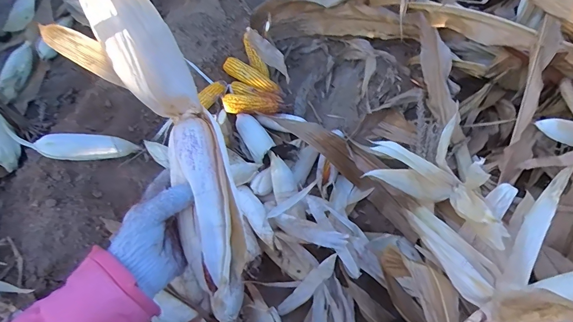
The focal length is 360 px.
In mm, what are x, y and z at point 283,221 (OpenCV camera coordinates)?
(-7, 136, 789)

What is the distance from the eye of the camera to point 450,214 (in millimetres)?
641

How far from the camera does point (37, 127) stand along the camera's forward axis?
99.4 centimetres

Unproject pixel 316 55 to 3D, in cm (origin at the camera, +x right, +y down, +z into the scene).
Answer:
(10.1, -35.1, 118.3)

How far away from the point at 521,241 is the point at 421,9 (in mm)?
585

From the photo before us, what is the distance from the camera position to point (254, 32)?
105.0 centimetres

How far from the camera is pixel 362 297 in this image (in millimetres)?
732

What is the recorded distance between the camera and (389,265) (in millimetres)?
647

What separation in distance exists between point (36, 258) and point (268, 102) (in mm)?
633

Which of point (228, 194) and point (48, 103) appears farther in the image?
point (48, 103)

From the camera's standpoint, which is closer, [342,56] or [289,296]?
[289,296]

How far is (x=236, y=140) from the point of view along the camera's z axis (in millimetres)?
982

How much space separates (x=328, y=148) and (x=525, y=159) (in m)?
0.39

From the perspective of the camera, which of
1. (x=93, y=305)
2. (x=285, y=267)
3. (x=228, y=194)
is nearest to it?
(x=93, y=305)

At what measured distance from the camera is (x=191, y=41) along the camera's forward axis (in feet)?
3.52

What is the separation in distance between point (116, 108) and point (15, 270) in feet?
1.52

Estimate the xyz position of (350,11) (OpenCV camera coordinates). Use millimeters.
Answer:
(201, -469, 1114)

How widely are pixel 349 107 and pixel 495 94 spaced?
15.96 inches

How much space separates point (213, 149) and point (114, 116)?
0.70 m

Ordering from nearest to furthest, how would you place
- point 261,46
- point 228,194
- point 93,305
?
point 93,305
point 228,194
point 261,46

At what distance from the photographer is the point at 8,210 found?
84.3 cm

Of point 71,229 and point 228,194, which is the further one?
point 71,229

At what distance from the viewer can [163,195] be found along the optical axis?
367mm
